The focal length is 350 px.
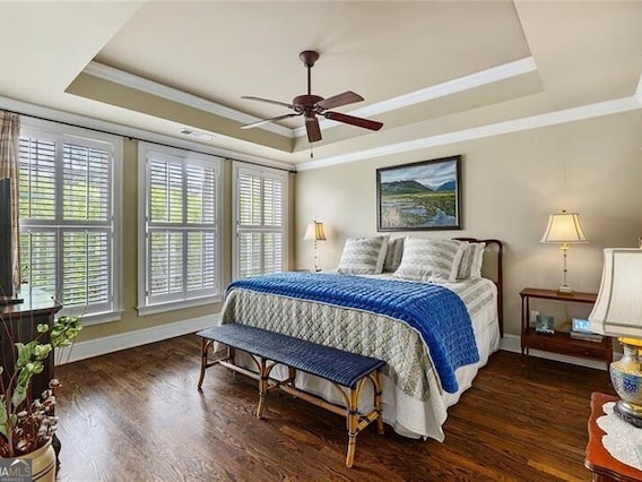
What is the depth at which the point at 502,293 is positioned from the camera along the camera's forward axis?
3.68m

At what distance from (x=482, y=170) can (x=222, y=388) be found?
11.2ft

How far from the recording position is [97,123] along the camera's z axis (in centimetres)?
355

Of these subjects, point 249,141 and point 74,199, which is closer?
point 74,199

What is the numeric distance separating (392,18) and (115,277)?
11.7 feet

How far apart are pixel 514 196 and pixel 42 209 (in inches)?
183

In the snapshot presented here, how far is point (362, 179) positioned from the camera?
16.0 feet

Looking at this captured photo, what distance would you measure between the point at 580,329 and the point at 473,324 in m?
1.14

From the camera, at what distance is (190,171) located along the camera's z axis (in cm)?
435

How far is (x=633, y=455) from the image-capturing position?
1.09m

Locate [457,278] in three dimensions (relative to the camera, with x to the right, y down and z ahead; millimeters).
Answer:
(1336, 371, 3401)

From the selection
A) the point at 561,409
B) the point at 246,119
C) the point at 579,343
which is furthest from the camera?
the point at 246,119

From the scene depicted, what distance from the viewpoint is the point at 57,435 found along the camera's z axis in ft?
7.08

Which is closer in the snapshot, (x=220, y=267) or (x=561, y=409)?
(x=561, y=409)

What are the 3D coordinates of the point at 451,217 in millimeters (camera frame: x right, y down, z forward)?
(1524, -271, 4048)

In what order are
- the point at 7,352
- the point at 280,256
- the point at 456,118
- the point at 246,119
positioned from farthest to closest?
the point at 280,256, the point at 246,119, the point at 456,118, the point at 7,352

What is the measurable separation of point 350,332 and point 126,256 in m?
2.79

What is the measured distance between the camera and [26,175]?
3.15m

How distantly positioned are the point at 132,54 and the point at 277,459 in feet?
10.4

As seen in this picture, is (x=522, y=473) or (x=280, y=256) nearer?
(x=522, y=473)

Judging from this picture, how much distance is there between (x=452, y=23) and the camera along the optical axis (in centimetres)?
242

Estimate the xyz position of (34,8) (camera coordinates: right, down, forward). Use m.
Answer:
(-1.56, -1.26, 1.90)

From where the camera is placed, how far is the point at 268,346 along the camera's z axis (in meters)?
2.44
